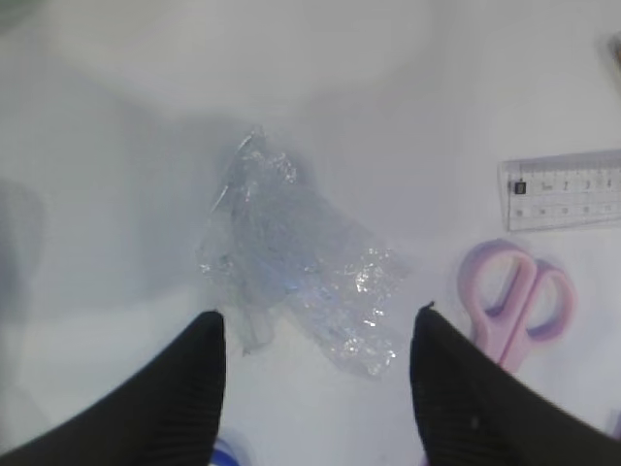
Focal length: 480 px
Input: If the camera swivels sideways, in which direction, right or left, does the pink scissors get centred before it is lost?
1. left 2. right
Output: 2.
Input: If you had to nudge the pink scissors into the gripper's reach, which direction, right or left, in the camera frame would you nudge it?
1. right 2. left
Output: 2.
